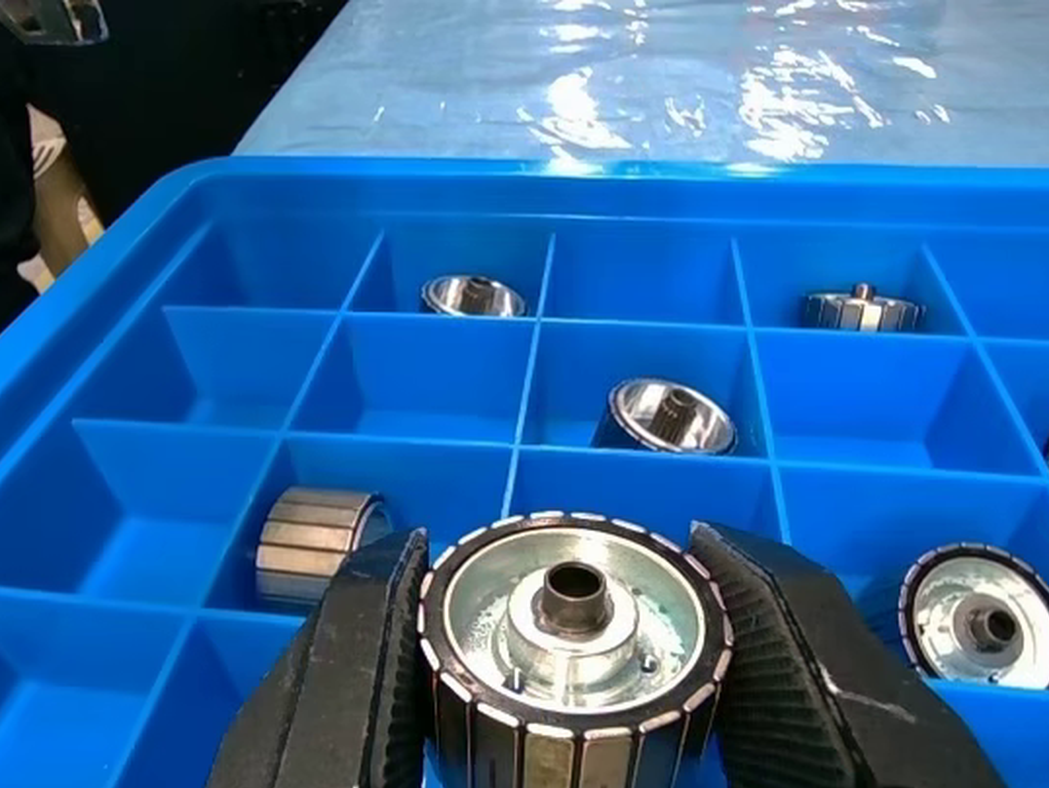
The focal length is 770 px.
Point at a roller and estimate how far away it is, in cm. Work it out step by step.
Pixel: (574, 675)
Endpoints: (431, 682), (722, 682)
Apparent span = 722 - 431 = 291 px
Physical span: about 2.8 cm
Depth = focal length * physical span / apparent span = 770 * 2.8 / 291 = 7.4 cm
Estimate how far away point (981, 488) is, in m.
0.157
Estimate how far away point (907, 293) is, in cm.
22.7
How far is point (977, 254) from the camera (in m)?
0.218
